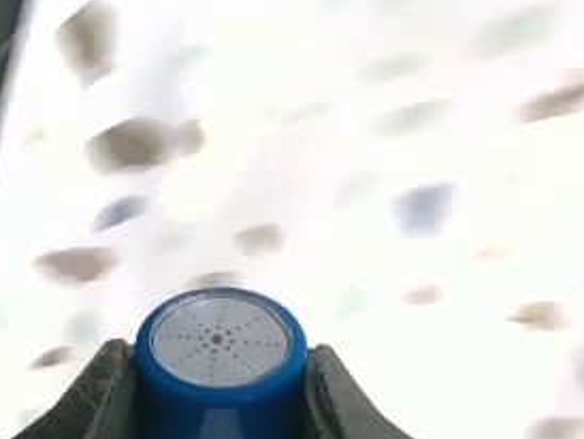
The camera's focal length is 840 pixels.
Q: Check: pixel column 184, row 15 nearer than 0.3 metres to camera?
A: yes
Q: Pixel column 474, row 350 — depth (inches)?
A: 11.2 inches
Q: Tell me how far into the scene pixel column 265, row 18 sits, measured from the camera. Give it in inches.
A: 8.6 inches
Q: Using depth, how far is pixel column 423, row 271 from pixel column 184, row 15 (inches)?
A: 4.3 inches
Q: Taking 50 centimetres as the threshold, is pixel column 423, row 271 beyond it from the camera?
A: no
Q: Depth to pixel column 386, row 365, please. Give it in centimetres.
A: 28.2 centimetres
